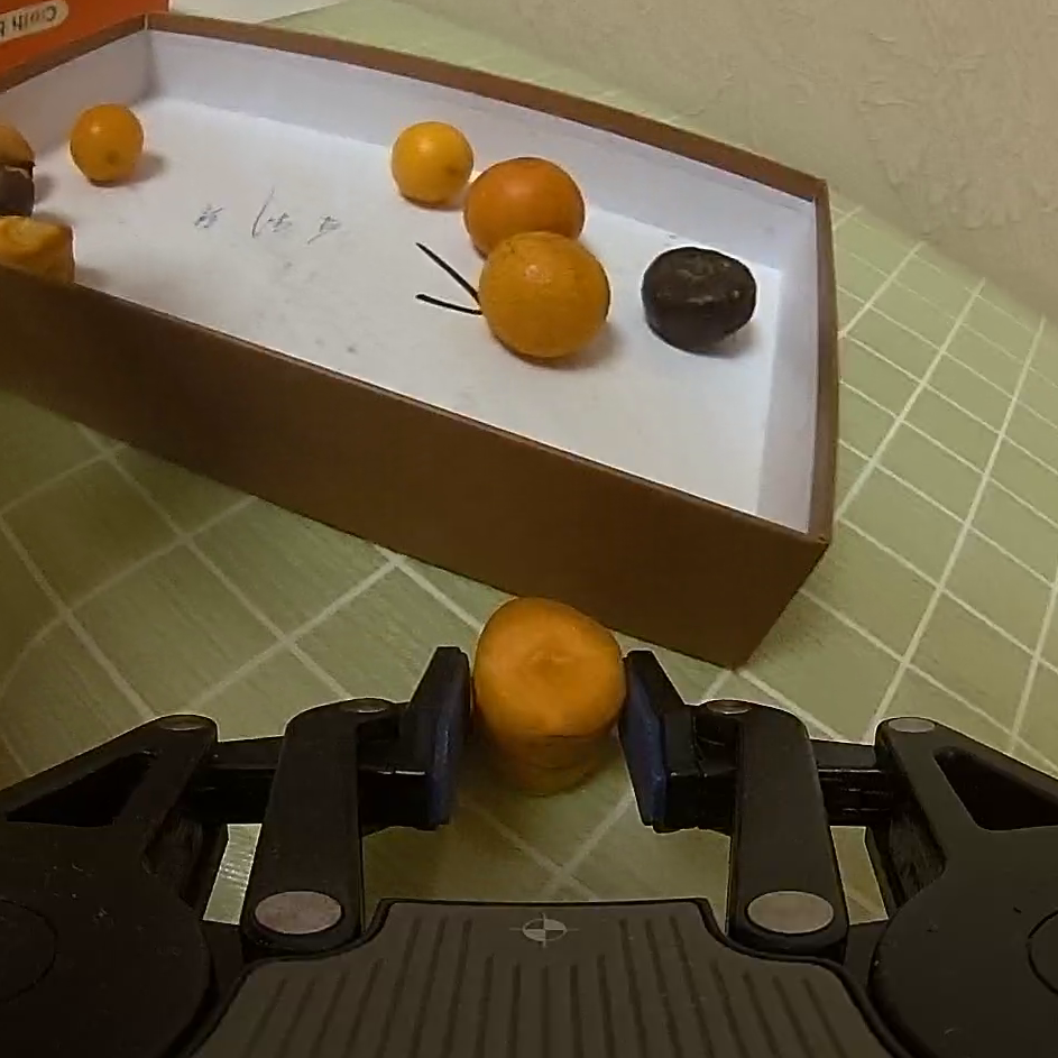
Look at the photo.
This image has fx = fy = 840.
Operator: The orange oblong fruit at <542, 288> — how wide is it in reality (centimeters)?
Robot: 3.9
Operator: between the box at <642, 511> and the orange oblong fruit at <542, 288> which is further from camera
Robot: orange oblong fruit
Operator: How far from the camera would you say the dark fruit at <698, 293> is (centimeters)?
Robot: 26.7
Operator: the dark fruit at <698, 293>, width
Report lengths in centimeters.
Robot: 3.8
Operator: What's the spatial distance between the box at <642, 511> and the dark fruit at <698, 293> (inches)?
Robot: 4.9
